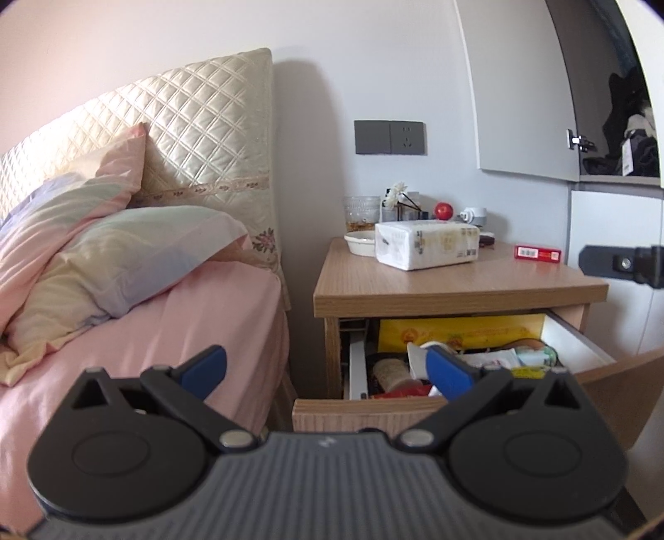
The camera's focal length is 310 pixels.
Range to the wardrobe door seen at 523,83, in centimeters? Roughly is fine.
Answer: 57
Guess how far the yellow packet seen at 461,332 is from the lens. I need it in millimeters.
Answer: 381
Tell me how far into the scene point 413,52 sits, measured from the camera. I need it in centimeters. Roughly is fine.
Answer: 60
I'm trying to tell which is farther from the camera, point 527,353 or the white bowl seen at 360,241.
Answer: white bowl seen at 360,241
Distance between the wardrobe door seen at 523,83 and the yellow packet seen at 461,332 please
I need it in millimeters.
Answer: 705
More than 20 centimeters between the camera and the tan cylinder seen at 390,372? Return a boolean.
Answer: True
